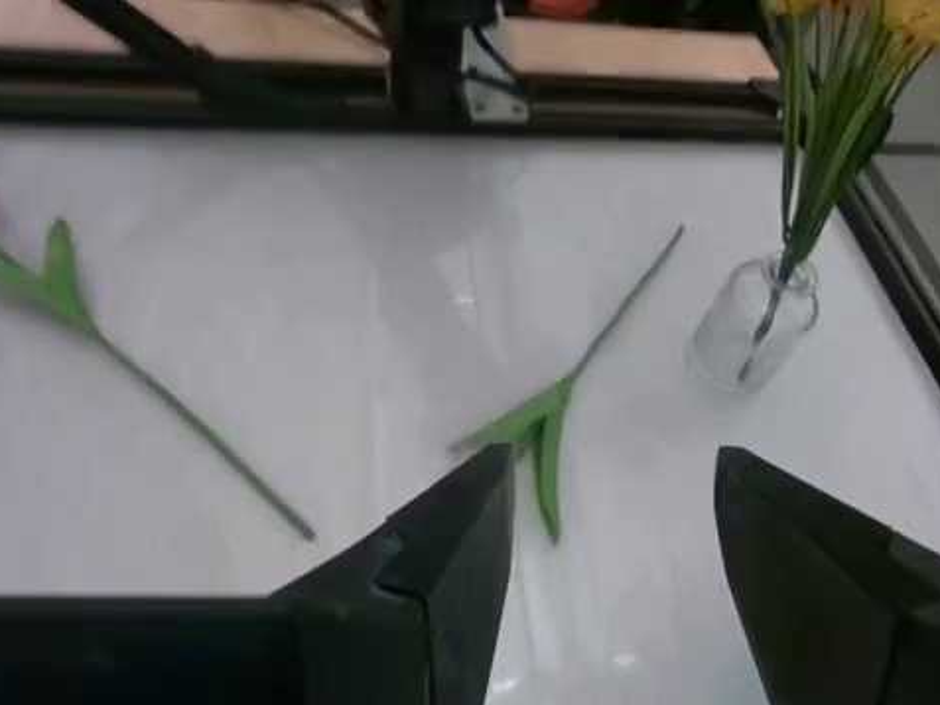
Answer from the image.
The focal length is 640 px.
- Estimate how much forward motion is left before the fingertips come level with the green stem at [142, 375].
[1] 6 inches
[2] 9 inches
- [2] 9 inches
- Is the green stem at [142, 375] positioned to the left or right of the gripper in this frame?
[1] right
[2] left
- [2] left
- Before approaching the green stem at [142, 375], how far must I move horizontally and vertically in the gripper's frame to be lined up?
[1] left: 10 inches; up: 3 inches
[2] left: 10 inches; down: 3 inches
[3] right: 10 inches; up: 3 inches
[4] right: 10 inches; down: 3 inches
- [2] left: 10 inches; down: 3 inches
